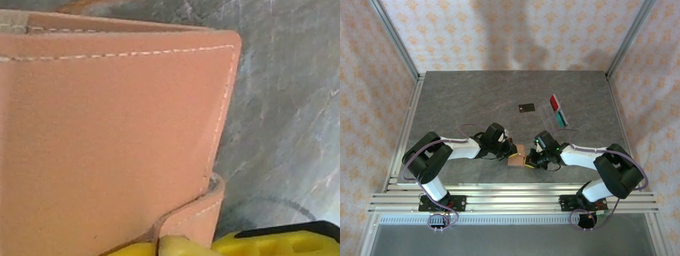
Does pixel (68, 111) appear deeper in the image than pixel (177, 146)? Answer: nope
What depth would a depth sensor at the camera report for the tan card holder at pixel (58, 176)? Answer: 2.8 inches
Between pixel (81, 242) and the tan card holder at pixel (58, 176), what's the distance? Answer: 0.6 inches
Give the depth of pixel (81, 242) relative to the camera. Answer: 3.1 inches
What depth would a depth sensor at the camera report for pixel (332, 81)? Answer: 8.8 inches
